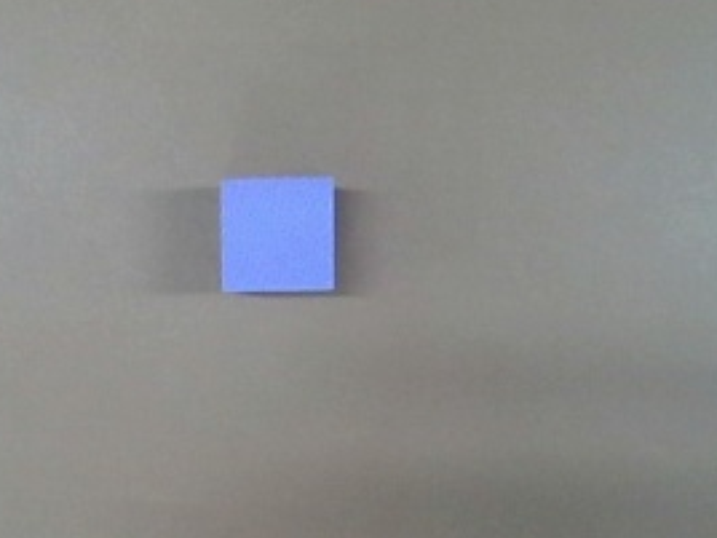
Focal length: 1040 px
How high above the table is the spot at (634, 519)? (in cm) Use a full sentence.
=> Measured up from the table, the spot at (634, 519) is at 0.0 cm.
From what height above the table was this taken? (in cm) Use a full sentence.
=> The camera is 61.6 cm above the table.
